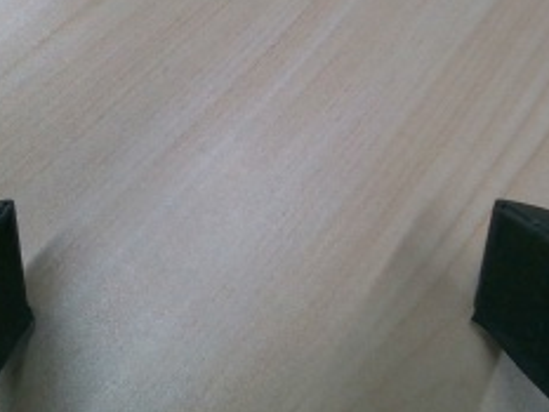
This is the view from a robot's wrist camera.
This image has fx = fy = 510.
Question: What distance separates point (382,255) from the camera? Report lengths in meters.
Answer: 0.113 m

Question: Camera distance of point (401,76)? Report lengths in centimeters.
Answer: 13.5 cm

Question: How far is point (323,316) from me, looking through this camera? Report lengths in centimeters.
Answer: 10.5 cm

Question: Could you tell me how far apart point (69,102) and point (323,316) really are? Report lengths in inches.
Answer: 3.0 in

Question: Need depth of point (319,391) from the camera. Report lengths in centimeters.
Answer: 9.9 cm

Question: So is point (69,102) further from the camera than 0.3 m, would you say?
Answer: no

